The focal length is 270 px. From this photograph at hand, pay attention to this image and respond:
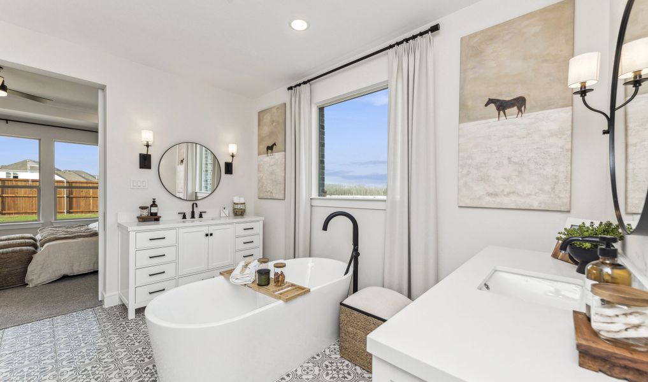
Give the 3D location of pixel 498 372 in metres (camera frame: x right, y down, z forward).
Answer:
(0.33, 0.34, 0.52)

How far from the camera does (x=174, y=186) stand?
3.34 metres

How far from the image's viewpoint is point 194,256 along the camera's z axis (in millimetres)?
2930

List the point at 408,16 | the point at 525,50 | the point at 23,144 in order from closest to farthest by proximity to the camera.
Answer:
the point at 525,50, the point at 408,16, the point at 23,144

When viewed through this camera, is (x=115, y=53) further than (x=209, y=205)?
No

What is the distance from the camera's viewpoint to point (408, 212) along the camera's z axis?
89.8 inches

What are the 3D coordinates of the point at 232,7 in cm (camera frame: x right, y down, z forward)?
(-69, -139, 206)

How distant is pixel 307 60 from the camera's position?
291cm

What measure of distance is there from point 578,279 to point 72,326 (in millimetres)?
3510

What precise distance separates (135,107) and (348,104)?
235 cm

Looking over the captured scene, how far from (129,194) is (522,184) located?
143 inches

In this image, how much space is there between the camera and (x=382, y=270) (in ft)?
8.38

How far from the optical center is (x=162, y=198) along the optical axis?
3242 mm

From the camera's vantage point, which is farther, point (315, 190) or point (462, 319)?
point (315, 190)

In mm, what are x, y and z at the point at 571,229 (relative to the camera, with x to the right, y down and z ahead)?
(1205, 188, 1325)

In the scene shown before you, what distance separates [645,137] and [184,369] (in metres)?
2.07

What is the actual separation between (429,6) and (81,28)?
290 centimetres

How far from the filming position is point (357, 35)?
2.43 metres

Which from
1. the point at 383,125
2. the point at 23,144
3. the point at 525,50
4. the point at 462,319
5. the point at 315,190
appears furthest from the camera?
the point at 23,144

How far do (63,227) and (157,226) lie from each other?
3.09 metres

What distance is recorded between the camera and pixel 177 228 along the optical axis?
9.19 feet

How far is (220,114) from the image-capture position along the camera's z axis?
3748 millimetres
